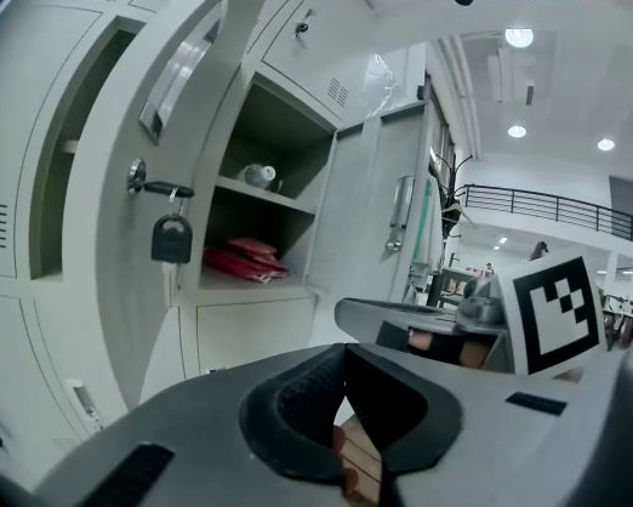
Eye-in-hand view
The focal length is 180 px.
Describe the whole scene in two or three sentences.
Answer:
A gripper with black fingertips is in front of a bank of pale grey metal lockers, some with their doors open. One open compartment has a light-colored object on its upper shelf and red items below, and a key with a dark tag hangs from the lock of a nearby door. In the background is a bright, high-ceilinged room with ceiling lights and an upper level behind a dark railing.
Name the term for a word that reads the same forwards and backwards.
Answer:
Palindrome
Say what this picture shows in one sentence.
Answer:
The picture shows a close view from a gripper facing open grey metal lockers in a large, brightly lit indoor space.
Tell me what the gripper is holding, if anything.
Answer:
Nothing clearly visible
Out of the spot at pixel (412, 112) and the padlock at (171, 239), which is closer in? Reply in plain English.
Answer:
I'd say the padlock at (171, 239).
